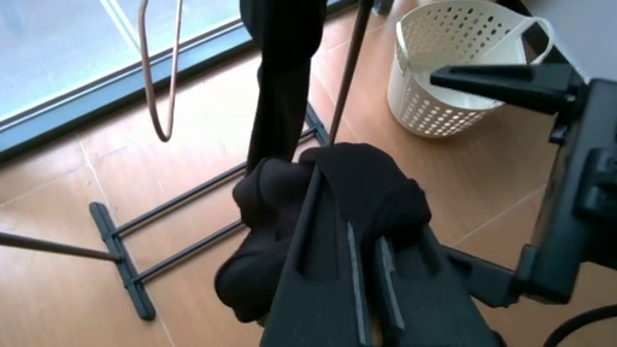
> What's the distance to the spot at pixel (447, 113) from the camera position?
3.8 feet
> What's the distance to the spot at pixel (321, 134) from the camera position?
4.3 feet
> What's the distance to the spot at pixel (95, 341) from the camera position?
3.7 feet
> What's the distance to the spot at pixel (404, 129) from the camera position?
4.5 feet
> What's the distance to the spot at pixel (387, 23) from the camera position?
4.8 feet
